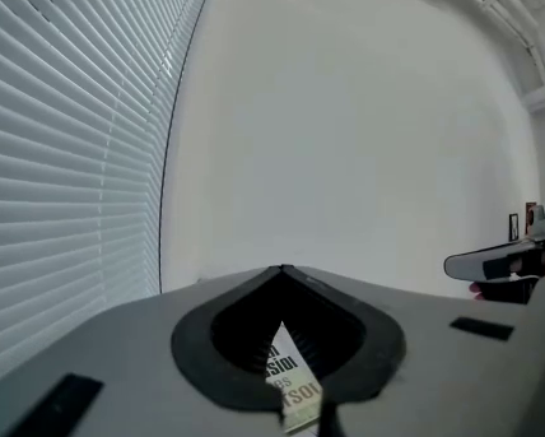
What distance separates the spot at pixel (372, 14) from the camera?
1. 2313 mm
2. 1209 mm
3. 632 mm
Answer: 3
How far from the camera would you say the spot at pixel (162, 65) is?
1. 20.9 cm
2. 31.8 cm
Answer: 2
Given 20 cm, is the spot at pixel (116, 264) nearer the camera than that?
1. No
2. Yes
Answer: 1
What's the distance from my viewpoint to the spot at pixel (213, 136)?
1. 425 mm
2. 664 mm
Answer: 2
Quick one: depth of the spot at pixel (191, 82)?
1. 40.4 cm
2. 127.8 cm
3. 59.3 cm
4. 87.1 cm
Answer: 1
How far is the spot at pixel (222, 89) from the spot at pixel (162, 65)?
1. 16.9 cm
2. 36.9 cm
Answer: 2
